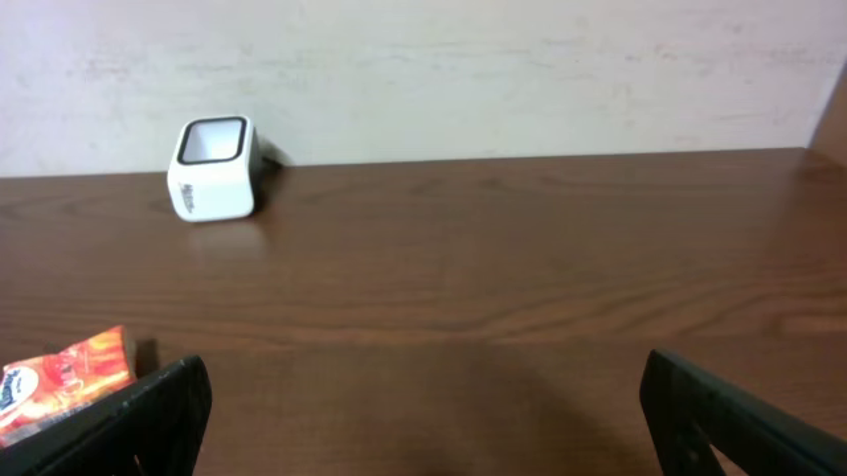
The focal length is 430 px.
Measured from the fingertips, the orange packet seen at <54, 384> is 11.5 inches away.
